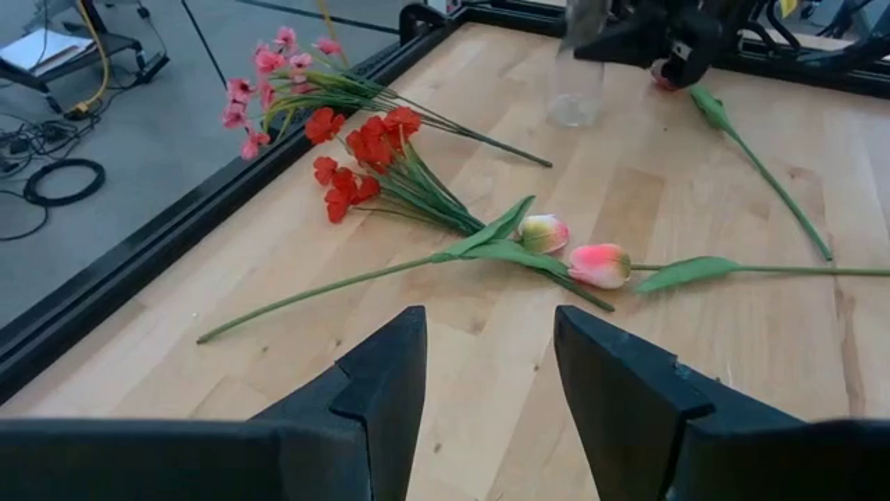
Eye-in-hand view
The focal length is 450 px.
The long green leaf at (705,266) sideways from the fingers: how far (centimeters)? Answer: 19.2 cm to the right
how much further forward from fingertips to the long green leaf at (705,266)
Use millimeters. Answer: 234 mm
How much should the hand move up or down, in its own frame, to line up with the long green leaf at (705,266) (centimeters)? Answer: 7.4 cm down
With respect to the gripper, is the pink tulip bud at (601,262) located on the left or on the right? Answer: Right
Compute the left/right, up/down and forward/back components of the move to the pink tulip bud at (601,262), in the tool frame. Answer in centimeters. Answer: 10.2 cm to the right, 6.4 cm down and 21.6 cm forward
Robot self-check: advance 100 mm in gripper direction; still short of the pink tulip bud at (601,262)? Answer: Yes
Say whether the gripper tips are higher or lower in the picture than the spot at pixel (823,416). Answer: Higher
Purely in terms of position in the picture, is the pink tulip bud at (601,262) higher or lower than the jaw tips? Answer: Higher
